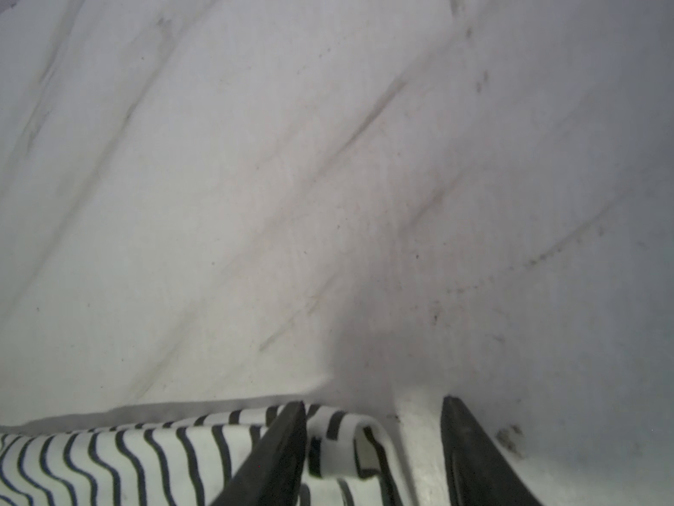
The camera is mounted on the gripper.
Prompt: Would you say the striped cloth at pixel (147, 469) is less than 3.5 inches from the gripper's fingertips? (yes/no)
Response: No

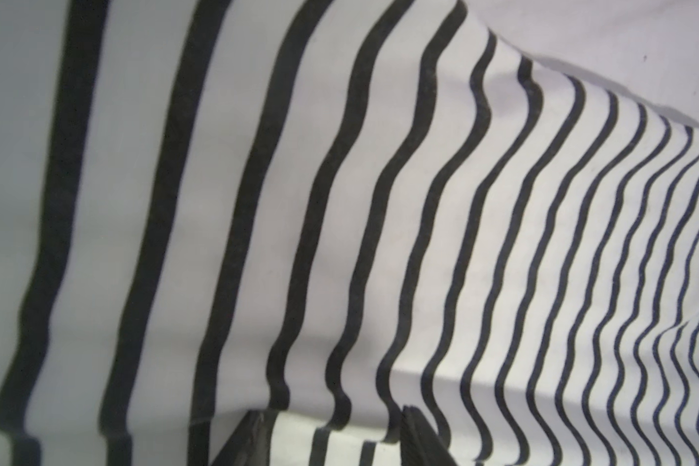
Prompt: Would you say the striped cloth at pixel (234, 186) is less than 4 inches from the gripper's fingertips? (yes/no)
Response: Yes

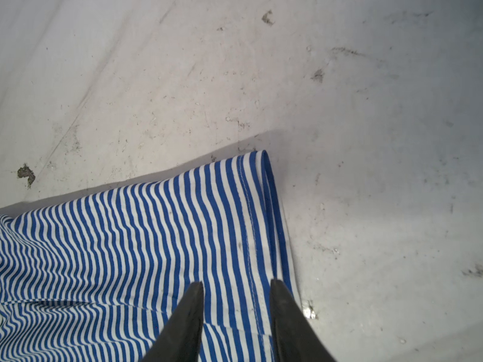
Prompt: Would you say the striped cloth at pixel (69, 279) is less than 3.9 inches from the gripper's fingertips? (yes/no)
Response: No

